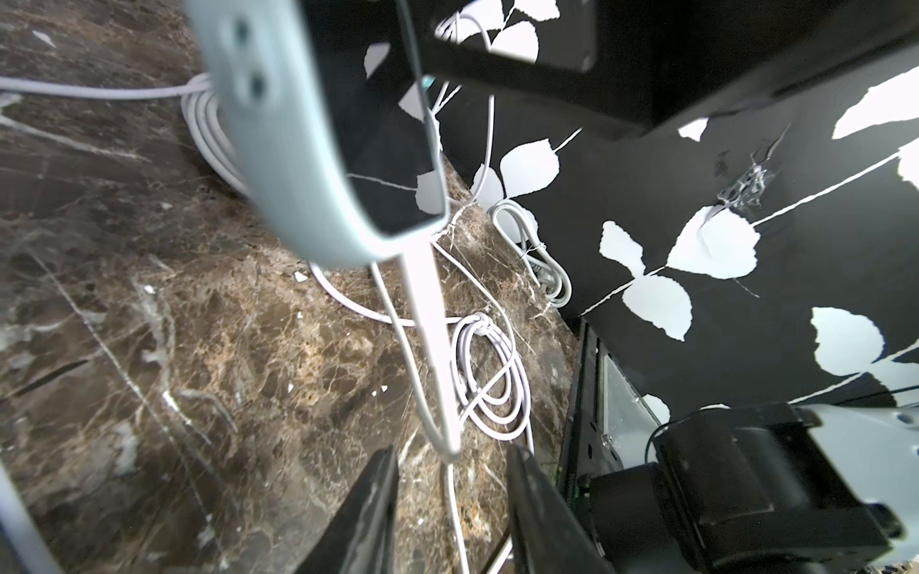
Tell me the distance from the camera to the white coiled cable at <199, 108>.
18.4 cm.

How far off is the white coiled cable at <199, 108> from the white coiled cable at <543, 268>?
42.6 cm.

